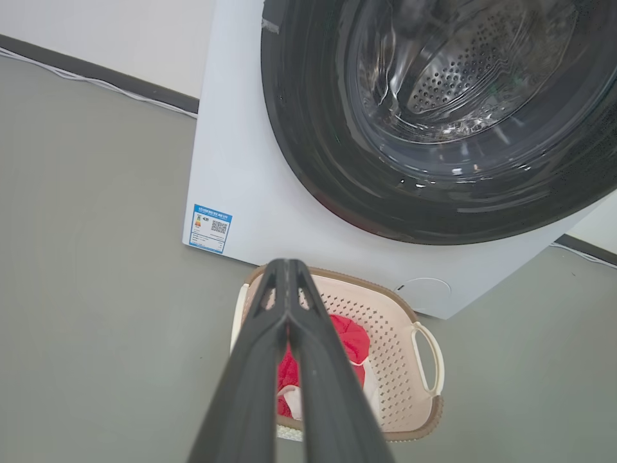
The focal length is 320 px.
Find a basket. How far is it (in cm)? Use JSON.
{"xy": [357, 299], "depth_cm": 57.1}
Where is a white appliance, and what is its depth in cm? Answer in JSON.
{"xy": [256, 220], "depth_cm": 57.5}
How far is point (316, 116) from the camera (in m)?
0.411
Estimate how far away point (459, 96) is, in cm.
42.8
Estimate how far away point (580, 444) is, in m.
0.654
